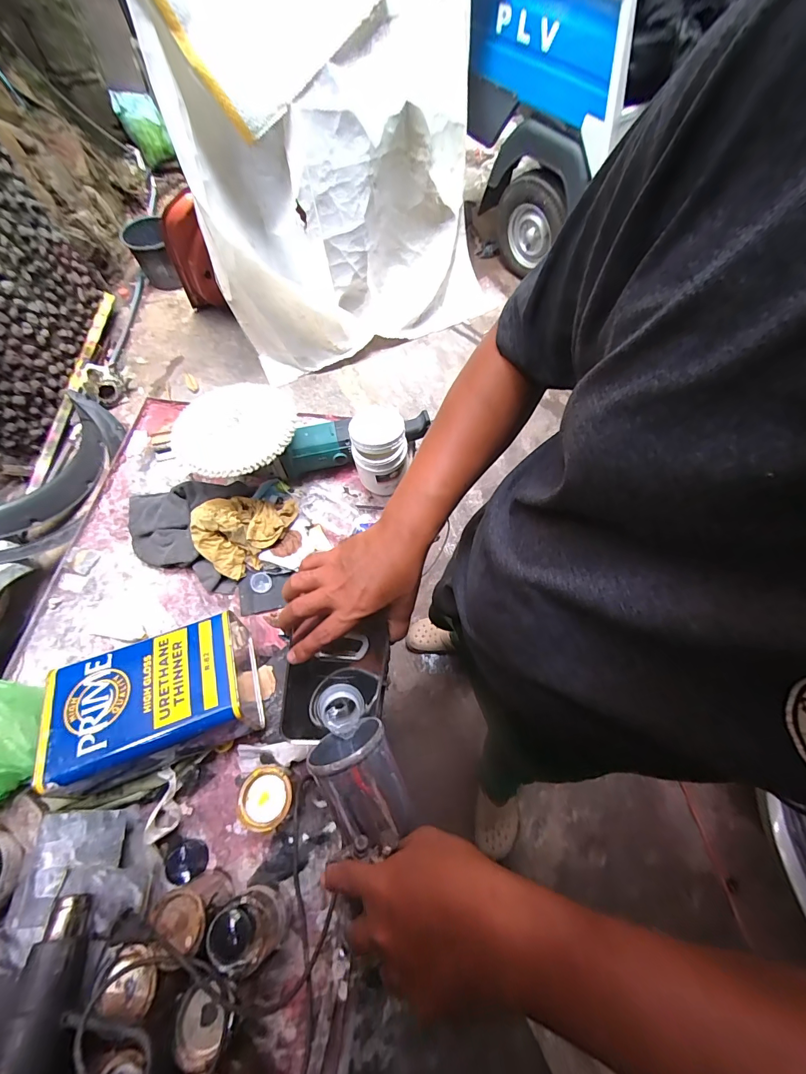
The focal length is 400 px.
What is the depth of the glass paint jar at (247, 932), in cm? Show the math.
Opposite edges: (212, 966), (283, 895)
Physical span: about 12.3 cm
Span in the image = sqrt((283 - 212)^2 + (966 - 895)^2) = 100 px
Depth = focal length * physical span / span in the image = 400 * 12.3 / 100 = 49.2 cm
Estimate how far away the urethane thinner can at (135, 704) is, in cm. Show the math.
Opposite edges: (37, 745), (259, 669)
Physical span: about 34.4 cm
Span in the image = sqrt((259 - 37)^2 + (745 - 669)^2) = 235 px
Depth = focal length * physical span / span in the image = 400 * 34.4 / 235 = 58.6 cm
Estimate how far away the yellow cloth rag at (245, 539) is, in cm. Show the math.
Opposite edges: (190, 514), (298, 514)
Physical span: about 19.8 cm
Span in the image = 298 - 190 = 108 px
Depth = focal length * physical span / span in the image = 400 * 19.8 / 108 = 73.3 cm
